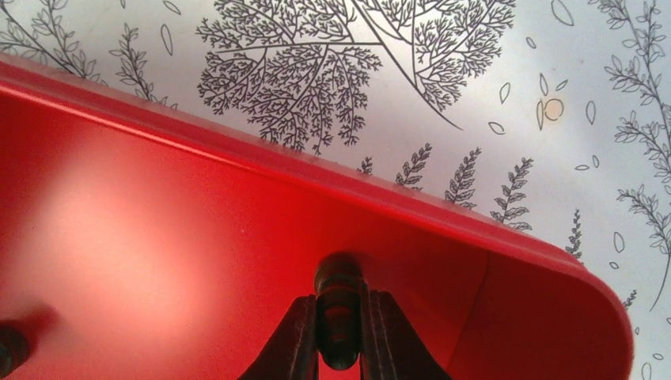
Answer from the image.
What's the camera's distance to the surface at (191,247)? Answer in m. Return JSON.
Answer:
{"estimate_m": 0.112}
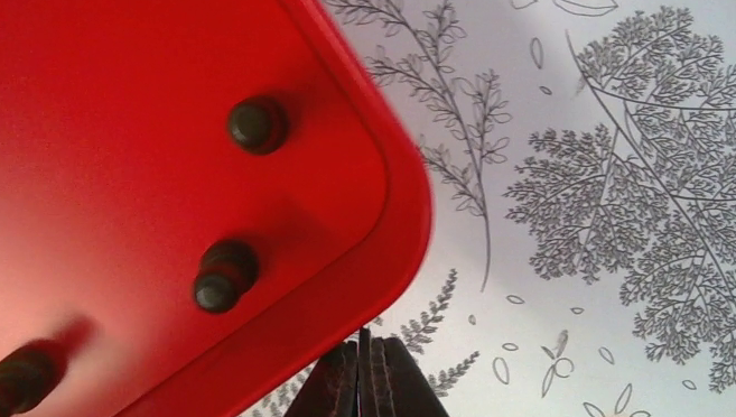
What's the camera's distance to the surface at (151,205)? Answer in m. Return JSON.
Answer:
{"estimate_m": 0.129}
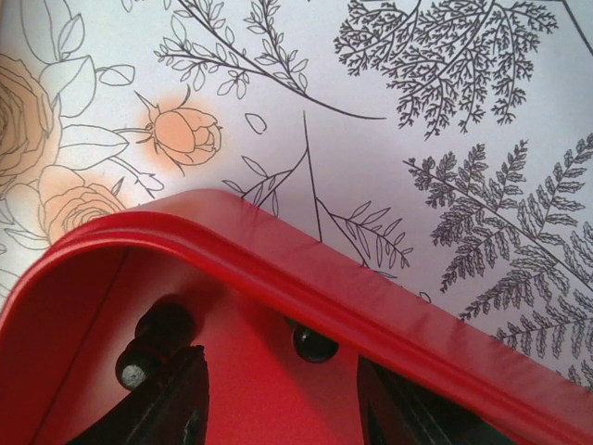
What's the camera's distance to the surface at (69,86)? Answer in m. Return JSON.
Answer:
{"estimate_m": 0.108}
